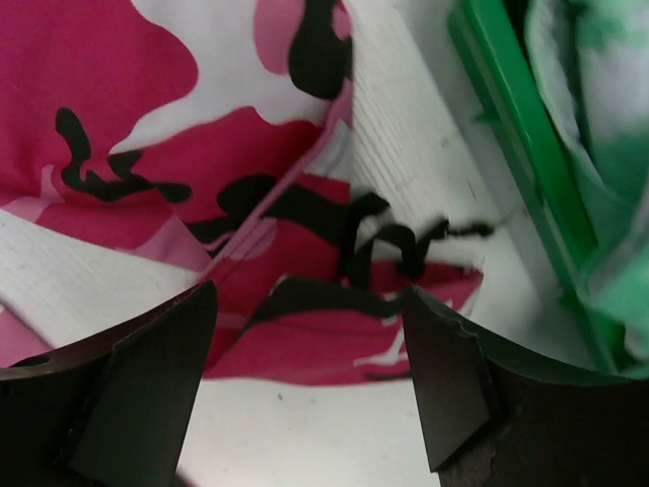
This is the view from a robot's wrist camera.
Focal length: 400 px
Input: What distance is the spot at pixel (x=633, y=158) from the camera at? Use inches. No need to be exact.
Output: approx. 5 inches
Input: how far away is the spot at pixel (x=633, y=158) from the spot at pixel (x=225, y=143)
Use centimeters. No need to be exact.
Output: approx. 16 centimeters
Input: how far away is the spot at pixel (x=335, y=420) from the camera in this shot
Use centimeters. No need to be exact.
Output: approx. 27 centimeters
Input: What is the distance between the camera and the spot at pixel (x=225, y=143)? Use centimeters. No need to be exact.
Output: approx. 19 centimeters
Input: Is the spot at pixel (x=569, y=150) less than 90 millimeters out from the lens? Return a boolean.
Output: false
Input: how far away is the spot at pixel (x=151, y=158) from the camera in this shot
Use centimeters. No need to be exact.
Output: approx. 19 centimeters
